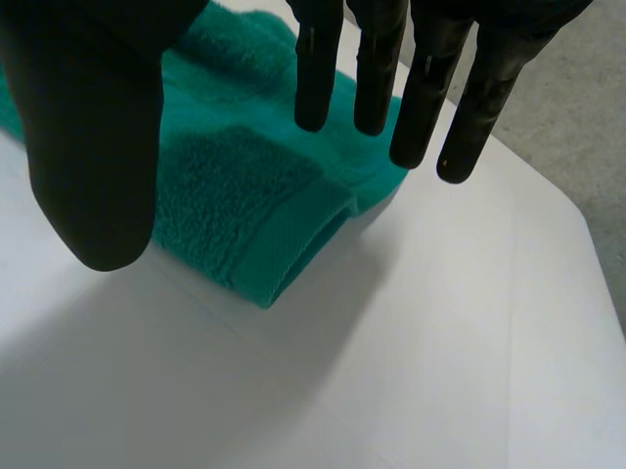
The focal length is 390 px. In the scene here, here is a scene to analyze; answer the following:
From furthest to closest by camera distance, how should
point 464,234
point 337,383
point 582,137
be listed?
point 582,137, point 464,234, point 337,383

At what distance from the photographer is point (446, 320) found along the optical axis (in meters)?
0.209

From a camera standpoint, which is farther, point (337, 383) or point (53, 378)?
point (337, 383)

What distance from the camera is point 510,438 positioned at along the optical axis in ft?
0.584

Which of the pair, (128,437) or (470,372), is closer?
(128,437)

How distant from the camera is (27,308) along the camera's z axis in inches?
4.38

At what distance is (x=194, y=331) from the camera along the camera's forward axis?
0.132 meters

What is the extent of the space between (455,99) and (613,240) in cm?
31.5

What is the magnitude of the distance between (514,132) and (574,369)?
408 millimetres

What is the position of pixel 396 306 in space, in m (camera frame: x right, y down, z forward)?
(0.044, 0.038, 0.196)

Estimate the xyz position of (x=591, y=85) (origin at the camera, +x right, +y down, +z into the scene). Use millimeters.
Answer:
(365, -189, 495)

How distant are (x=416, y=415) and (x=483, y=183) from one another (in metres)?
0.297

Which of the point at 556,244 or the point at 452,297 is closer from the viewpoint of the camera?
the point at 452,297

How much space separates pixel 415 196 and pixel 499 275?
0.082m

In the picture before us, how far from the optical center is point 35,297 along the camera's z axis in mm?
114

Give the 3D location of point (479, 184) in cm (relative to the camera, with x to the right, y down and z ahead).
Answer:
(16.9, -4.7, 38.1)

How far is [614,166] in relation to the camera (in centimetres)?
52.4

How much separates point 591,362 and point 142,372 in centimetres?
29.4

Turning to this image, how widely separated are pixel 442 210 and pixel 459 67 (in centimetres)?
35.2

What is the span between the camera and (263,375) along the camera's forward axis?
13.4 centimetres

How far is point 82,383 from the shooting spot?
0.107m

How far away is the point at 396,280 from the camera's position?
20.9 cm

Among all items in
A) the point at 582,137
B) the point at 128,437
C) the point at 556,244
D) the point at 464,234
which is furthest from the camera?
the point at 582,137
